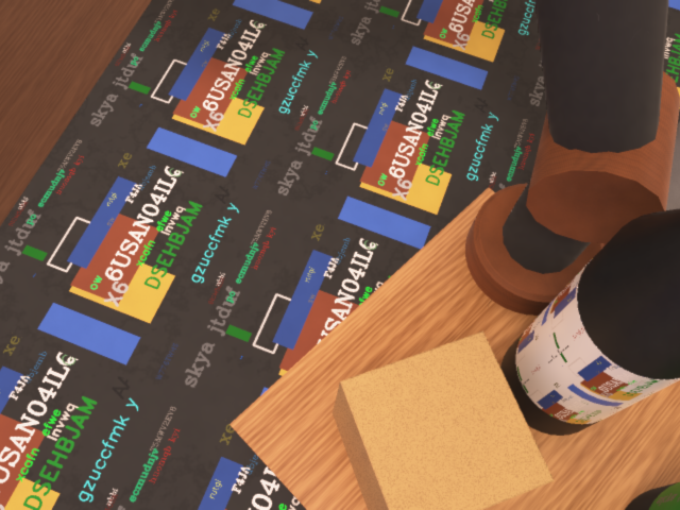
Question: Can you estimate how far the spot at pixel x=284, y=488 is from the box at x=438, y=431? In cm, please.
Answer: 12.6

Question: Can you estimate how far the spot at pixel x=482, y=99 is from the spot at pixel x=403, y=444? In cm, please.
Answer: 33.3

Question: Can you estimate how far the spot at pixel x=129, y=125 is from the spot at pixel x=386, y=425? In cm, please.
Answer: 33.3

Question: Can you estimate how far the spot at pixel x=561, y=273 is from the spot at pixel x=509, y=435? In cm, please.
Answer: 14.8

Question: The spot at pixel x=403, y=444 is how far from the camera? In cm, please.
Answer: 39.7

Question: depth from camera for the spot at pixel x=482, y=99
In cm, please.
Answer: 61.1

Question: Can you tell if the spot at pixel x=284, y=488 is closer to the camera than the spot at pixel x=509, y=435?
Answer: no

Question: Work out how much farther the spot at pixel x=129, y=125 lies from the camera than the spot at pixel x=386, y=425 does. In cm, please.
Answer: 17.6

